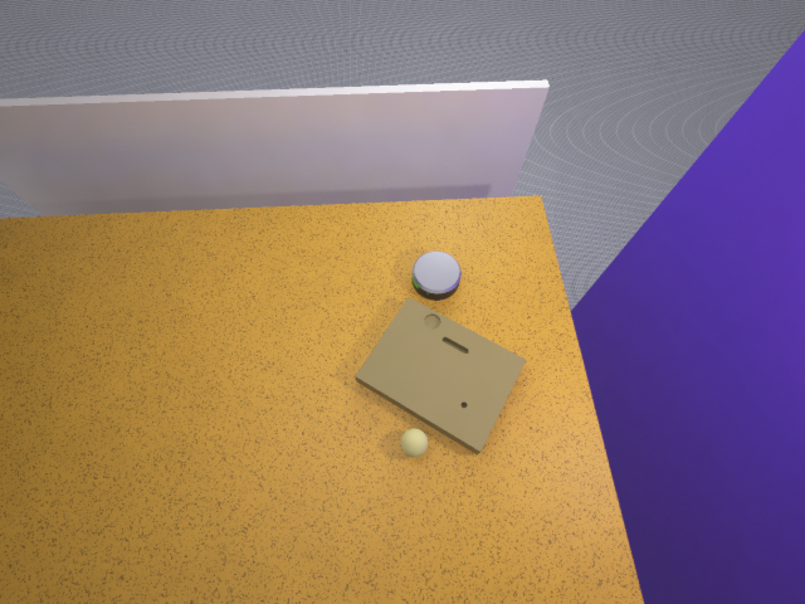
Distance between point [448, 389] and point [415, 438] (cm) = 8.9 centimetres
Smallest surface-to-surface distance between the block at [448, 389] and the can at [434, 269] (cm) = 2.4 centimetres
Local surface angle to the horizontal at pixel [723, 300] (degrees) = 90°
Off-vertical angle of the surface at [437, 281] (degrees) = 90°
